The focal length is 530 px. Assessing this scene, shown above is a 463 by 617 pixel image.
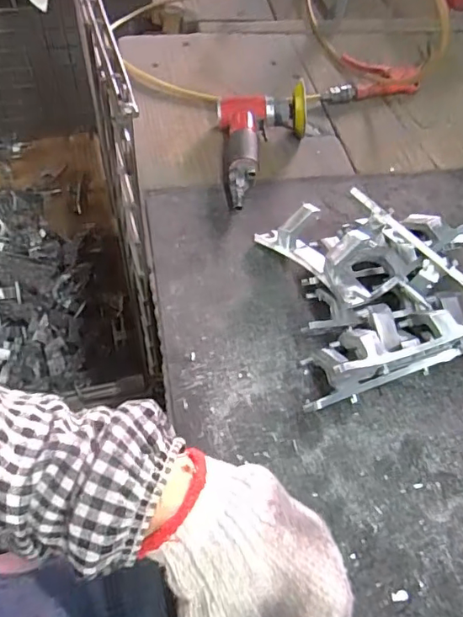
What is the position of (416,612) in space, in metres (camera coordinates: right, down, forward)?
(0.129, 0.210, 0.387)

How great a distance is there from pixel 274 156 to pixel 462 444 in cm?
37.4

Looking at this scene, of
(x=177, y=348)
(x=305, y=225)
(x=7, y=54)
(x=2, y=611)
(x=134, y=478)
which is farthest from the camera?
(x=7, y=54)

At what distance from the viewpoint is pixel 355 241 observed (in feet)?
1.543

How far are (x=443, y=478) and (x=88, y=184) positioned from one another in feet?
3.803

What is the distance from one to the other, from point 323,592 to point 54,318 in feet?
2.681

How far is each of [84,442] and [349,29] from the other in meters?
0.815

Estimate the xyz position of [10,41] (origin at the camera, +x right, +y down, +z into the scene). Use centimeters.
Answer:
(-51.8, -62.5, 119.5)

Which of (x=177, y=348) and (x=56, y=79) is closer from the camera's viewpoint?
(x=177, y=348)

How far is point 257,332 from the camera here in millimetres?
511

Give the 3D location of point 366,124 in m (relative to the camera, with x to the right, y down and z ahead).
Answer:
(0.189, -0.258, 0.716)

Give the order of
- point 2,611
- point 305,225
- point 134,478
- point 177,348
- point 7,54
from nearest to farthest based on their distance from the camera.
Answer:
point 134,478 → point 2,611 → point 177,348 → point 305,225 → point 7,54

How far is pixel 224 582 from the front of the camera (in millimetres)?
268

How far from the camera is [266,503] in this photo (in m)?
0.295

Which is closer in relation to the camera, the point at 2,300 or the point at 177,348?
the point at 177,348

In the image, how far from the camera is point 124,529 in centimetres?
26.5

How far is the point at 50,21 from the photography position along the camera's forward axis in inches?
45.45

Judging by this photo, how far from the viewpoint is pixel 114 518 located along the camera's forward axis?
0.857ft

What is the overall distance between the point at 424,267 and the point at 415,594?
273mm

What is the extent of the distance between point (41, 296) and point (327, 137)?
0.592m

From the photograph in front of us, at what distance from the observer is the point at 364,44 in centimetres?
83.8

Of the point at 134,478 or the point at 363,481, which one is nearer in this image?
the point at 134,478

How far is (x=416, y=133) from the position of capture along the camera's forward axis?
0.708 m
